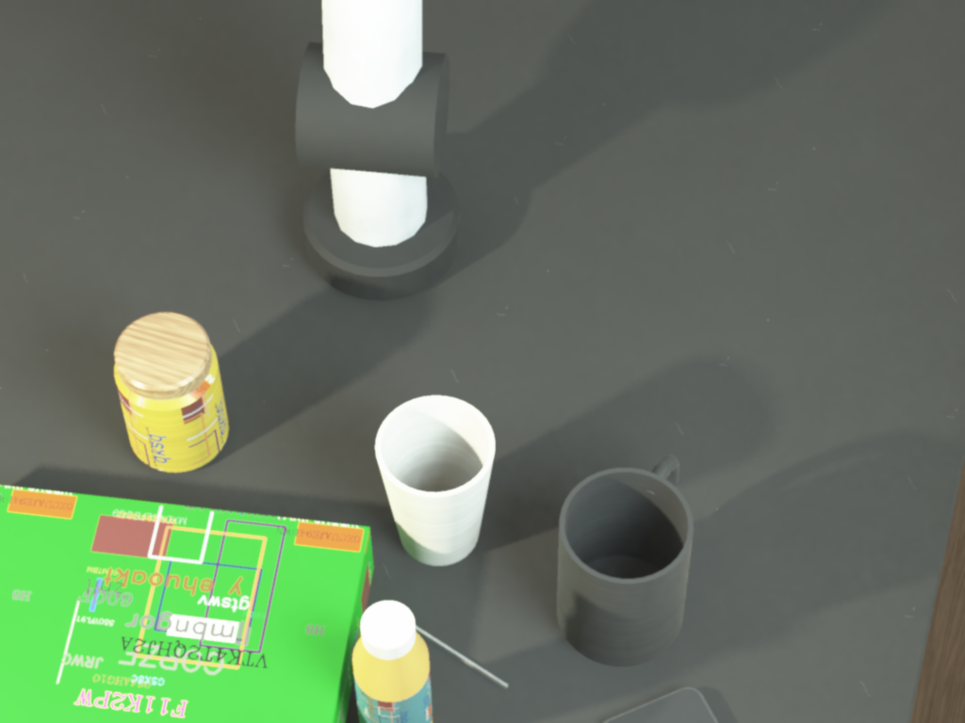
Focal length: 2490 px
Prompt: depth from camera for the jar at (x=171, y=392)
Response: 1.51 m

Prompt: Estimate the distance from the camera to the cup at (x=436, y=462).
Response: 1.54 m

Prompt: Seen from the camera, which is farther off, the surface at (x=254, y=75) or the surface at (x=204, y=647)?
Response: the surface at (x=254, y=75)

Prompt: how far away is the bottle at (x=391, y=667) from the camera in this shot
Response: 1.39 m

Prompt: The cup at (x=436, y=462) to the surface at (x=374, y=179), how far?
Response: 0.19 m

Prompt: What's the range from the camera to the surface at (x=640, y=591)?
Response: 1.43 m

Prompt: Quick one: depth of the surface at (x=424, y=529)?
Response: 1.50 m

